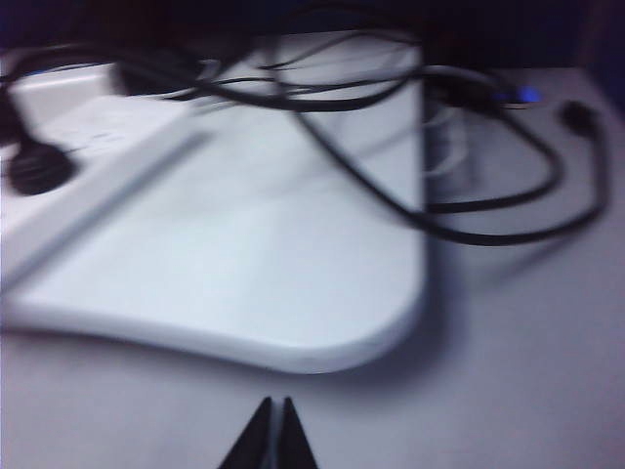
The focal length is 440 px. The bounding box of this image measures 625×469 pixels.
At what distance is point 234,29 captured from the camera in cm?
54.2

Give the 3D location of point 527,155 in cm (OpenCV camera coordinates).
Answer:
(18.3, -6.7, 38.9)

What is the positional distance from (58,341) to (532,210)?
0.33m

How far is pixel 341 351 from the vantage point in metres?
0.18

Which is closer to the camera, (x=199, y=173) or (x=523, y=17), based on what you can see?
(x=199, y=173)

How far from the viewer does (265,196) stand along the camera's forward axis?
0.875 ft

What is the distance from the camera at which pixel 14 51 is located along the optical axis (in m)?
0.61

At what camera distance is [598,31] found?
0.49 meters

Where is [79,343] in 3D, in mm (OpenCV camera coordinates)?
(-140, 65, 263)

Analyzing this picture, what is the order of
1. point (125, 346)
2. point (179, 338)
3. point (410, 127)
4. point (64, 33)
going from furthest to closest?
point (64, 33) > point (410, 127) > point (125, 346) > point (179, 338)

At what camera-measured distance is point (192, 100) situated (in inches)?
15.61

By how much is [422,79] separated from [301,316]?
11.33 inches

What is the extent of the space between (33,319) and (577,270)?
30.9 cm

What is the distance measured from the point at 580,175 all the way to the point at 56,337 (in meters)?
0.40

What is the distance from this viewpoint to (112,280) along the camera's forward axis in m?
0.22

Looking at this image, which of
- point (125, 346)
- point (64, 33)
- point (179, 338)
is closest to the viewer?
point (179, 338)

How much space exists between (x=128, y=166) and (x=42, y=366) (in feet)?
0.41

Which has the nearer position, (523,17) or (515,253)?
(515,253)

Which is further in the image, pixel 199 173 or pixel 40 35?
pixel 40 35

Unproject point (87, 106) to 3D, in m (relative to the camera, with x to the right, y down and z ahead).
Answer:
(-0.173, -0.095, 0.335)

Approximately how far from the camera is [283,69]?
44.5cm

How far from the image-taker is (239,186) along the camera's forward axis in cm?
27.9

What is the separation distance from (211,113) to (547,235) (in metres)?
0.27
